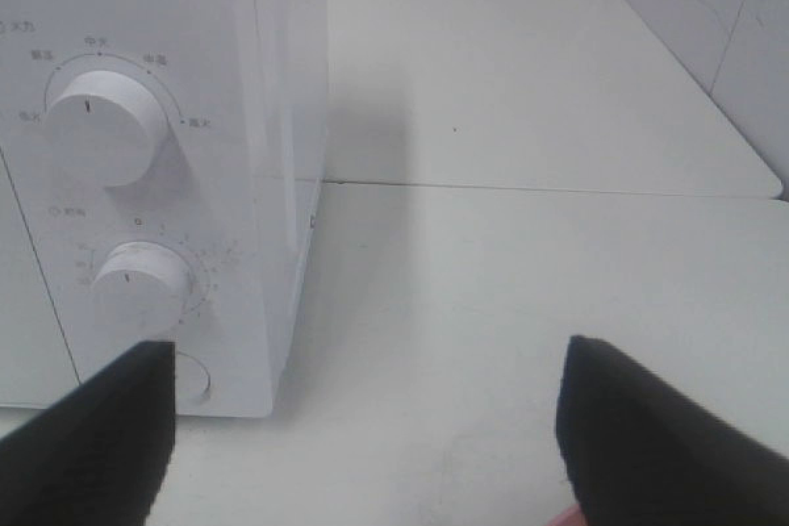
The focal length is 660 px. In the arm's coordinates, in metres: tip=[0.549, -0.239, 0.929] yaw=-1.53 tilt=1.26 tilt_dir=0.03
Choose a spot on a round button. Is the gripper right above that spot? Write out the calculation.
Round button: pixel (107, 125)
Where the gripper would land: below the image
Gap right in the image ≈ -0.084 m
Gap up in the image ≈ 0.119 m
Image right, in the arm's axes = (cos(yaw), sin(yaw)) = (cos(-1.53), sin(-1.53)) = (0.041, -0.999)
Image up, in the arm's axes = (-sin(yaw), cos(yaw)) = (0.999, 0.041)
Move = gap right * image right + gap up * image up = -0.084 * (0.041, -0.999) + 0.119 * (0.999, 0.041) = (0.115, 0.089) m
Target = tip + move = (0.549, -0.239) + (0.115, 0.089) = (0.664, -0.150) m
Distance to move = sqrt(0.115^2 + 0.089^2) = 0.145 m
Lined up (within 0.02 m)? 0.145 >= 0.02, so no
